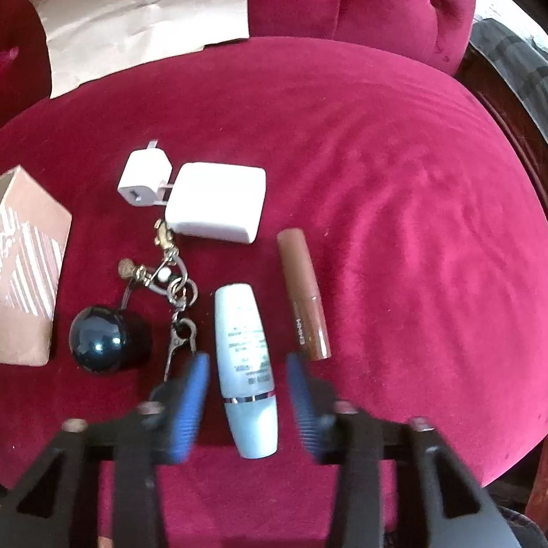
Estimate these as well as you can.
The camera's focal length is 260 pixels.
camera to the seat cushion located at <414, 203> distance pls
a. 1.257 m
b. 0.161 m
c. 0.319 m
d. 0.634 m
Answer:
b.
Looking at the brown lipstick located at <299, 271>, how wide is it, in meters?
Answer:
0.016 m
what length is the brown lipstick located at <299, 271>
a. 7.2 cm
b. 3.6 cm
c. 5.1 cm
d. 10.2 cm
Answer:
a.
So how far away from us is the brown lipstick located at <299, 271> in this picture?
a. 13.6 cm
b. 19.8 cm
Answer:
a.
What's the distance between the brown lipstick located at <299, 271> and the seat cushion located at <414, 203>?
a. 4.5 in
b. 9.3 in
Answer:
a.
